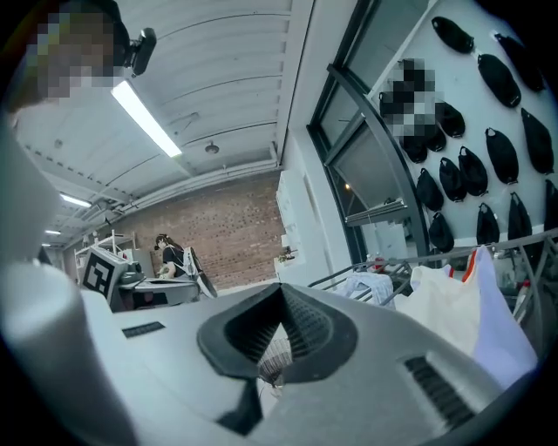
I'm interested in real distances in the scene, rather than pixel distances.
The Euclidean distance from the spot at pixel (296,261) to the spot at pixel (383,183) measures 1.34 metres.
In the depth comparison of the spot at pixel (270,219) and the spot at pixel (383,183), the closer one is the spot at pixel (383,183).
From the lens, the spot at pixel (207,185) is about 2.56 metres away.
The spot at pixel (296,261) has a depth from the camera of 1.65 metres.
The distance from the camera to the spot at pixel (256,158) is 2.62 metres.
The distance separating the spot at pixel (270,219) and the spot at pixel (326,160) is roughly 1.53 metres.
